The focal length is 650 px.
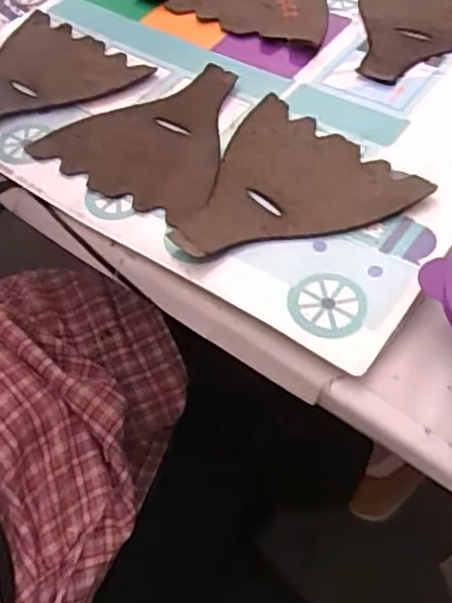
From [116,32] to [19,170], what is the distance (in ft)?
0.51

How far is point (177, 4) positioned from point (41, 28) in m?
0.11

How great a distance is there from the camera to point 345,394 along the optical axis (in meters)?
0.32

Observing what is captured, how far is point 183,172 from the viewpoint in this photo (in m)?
0.40

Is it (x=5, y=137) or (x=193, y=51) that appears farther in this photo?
(x=193, y=51)

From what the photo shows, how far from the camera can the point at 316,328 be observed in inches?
12.92

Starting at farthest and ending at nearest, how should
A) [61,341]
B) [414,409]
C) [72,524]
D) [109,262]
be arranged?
[61,341], [72,524], [109,262], [414,409]

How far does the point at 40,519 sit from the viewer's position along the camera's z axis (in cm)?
41.3

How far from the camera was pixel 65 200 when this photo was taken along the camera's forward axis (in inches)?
15.55

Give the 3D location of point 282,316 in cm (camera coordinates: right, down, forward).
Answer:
(2.9, 0.8, 33.2)

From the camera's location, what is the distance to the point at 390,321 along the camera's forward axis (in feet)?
1.06

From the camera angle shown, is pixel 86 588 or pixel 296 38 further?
pixel 296 38

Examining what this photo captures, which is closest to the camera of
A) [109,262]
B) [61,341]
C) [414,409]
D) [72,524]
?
[414,409]

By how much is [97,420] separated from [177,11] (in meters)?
0.32

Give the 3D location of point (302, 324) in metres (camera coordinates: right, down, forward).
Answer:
(0.039, 0.011, 0.330)

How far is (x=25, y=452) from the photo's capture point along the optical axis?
0.43m

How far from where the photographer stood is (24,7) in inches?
20.98

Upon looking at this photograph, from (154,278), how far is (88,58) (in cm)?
21.1

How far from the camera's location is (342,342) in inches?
12.60

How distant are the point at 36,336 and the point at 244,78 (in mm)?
233

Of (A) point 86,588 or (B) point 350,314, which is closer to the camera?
(B) point 350,314

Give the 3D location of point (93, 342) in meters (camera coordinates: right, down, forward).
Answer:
(-0.097, 0.030, 0.475)

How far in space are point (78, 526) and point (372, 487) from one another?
0.45 metres
